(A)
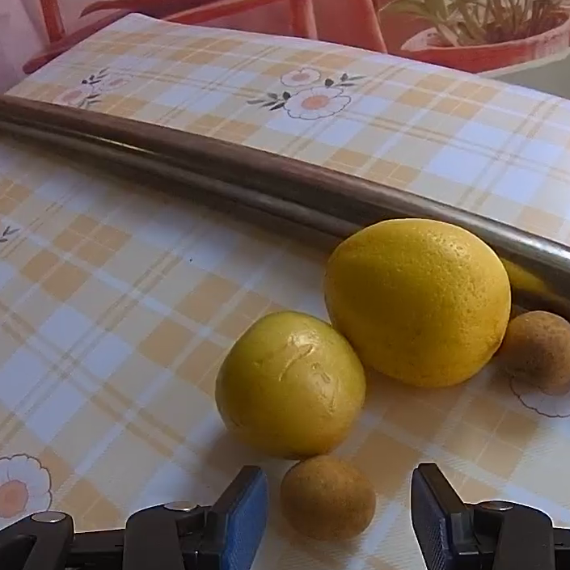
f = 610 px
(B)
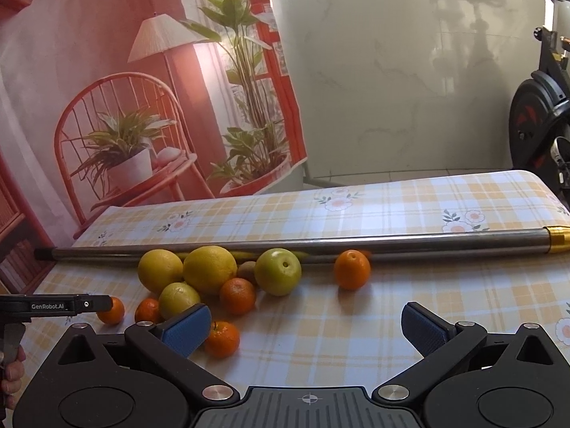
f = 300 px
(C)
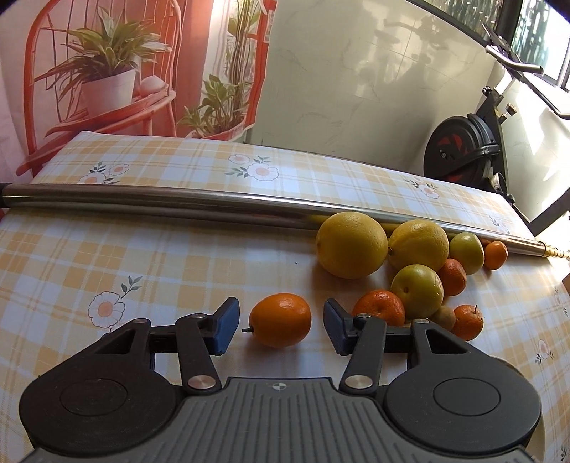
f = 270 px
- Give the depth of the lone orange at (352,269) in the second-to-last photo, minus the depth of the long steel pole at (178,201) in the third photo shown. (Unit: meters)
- 0.054 m.
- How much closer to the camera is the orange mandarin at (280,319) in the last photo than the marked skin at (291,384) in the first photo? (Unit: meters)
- 0.030 m.
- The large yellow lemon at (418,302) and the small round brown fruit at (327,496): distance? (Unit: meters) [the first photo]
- 0.063 m.
